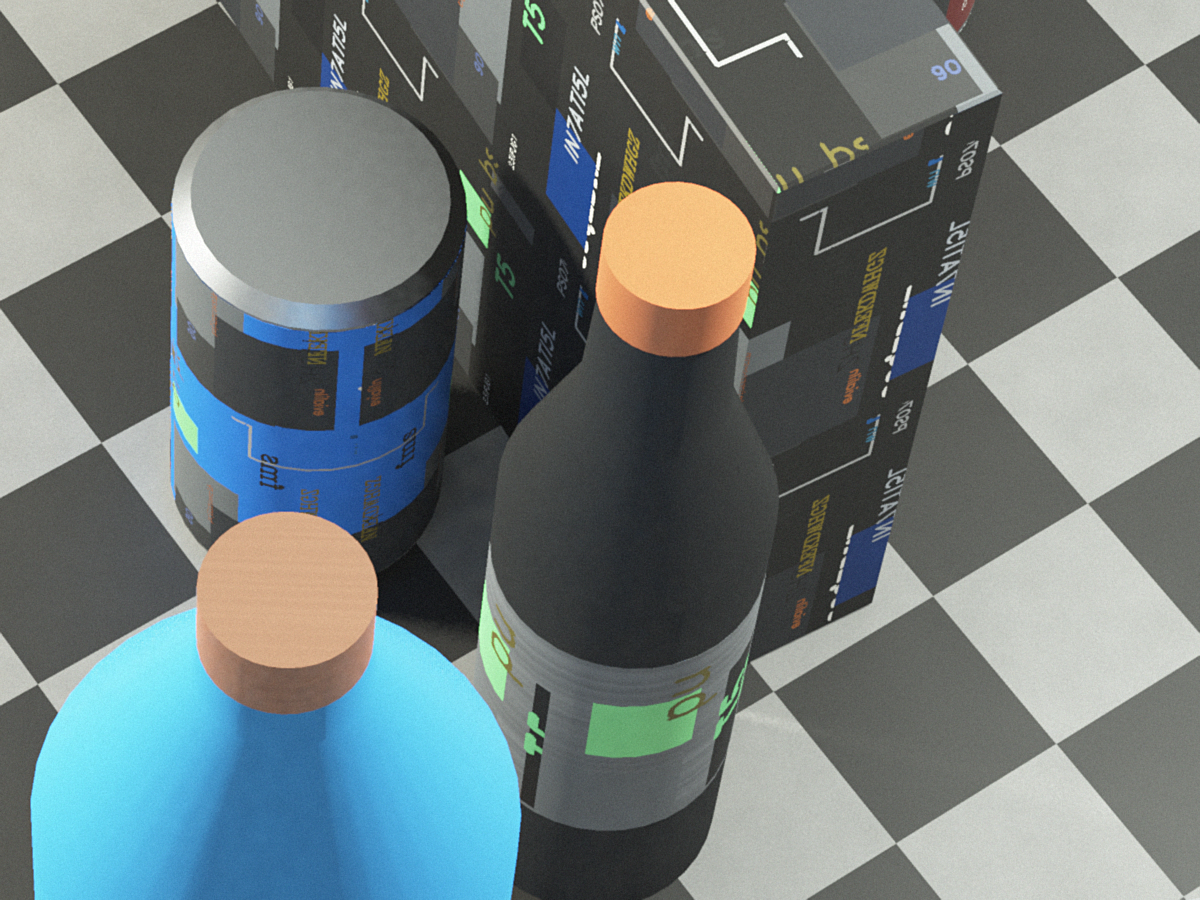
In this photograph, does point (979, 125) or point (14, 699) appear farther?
point (14, 699)

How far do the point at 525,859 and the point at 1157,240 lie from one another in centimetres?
25.2

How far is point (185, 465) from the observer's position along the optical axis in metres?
1.131

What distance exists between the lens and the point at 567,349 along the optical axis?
1.115 metres

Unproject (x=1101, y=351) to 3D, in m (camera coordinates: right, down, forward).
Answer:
(0.127, -0.025, 1.207)

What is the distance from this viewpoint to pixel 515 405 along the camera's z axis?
3.820 feet

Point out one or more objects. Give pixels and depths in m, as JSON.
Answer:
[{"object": "bottle", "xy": [631, 561], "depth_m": 0.988}]

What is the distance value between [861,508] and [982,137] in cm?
14.3

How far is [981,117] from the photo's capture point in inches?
38.88

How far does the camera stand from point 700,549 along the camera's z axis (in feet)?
3.246

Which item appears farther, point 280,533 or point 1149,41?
point 1149,41

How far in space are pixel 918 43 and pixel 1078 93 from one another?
0.881 ft

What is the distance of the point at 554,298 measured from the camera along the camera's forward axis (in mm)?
1109

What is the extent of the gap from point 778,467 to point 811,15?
124mm

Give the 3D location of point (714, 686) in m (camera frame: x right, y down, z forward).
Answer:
(0.025, 0.051, 1.039)

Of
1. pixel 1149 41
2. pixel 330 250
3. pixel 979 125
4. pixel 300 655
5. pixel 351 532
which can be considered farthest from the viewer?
pixel 1149 41

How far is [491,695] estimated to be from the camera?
106.1 centimetres

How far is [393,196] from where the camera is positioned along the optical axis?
3.500 ft
